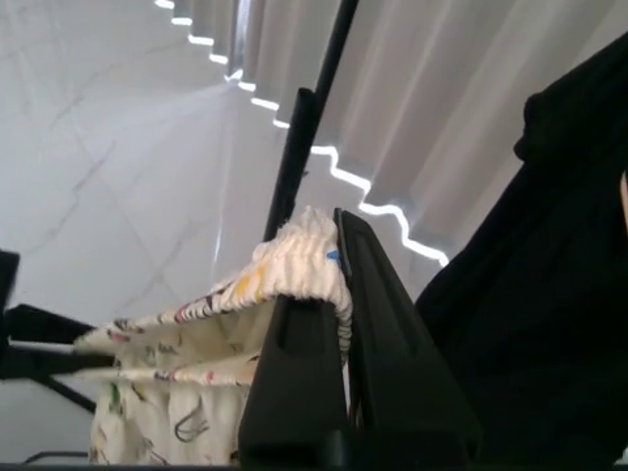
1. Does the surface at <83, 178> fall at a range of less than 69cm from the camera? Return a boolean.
false
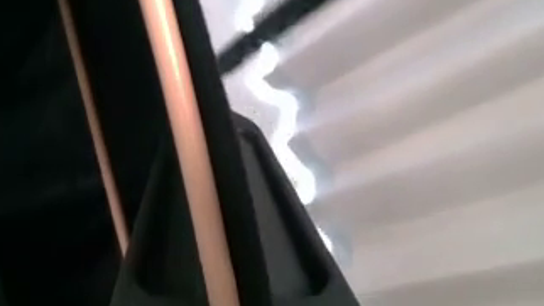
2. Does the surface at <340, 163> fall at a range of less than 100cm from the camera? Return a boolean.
false
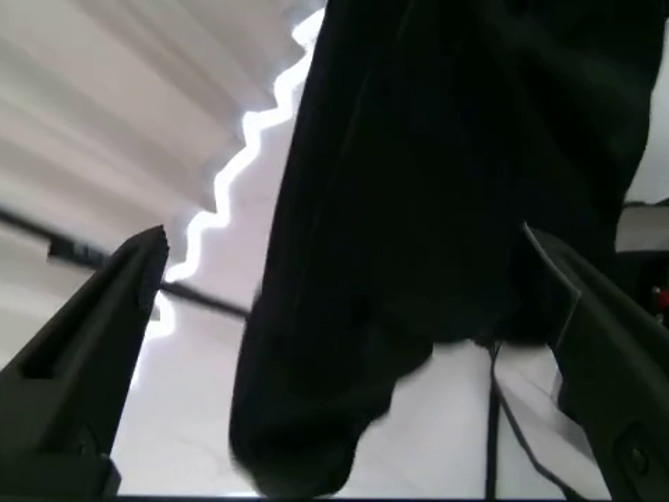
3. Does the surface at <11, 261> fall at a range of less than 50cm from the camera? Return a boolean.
false
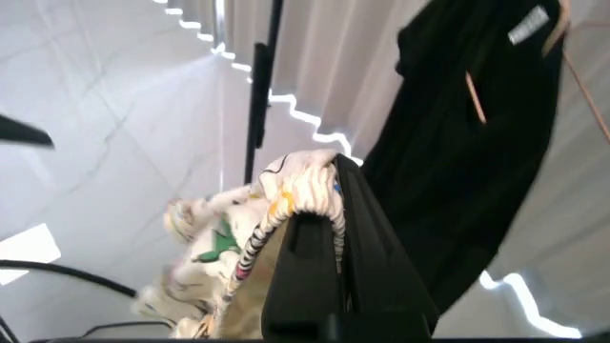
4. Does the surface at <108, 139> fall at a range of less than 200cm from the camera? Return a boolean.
true
